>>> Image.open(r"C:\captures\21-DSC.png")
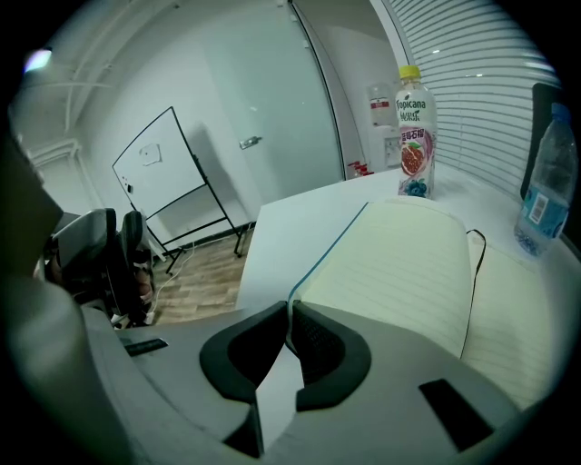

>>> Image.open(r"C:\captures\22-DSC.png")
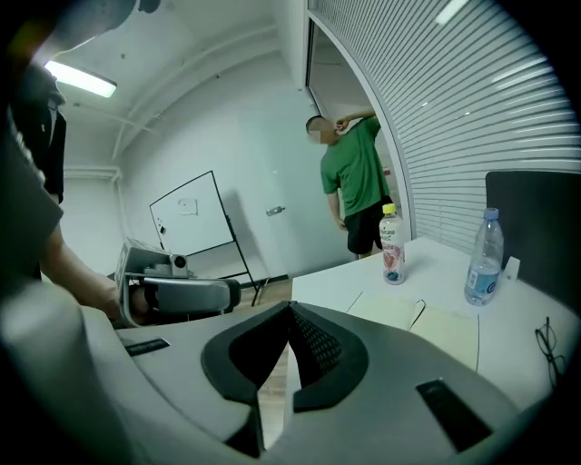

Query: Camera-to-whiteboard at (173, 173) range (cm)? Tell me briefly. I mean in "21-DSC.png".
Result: 112.9 cm or so.
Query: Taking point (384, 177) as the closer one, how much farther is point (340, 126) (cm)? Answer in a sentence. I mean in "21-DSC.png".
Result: My estimate is 82.9 cm.
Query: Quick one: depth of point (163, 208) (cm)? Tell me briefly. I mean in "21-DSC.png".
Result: 130.6 cm.
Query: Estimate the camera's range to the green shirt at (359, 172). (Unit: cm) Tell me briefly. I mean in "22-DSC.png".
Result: Roughly 84.5 cm from the viewpoint.
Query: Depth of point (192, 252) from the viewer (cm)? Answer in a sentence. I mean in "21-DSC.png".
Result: The depth is 195.1 cm.
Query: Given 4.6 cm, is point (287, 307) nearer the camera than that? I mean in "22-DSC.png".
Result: no
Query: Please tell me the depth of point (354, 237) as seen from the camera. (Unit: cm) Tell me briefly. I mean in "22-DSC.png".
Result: About 102.6 cm from the camera.
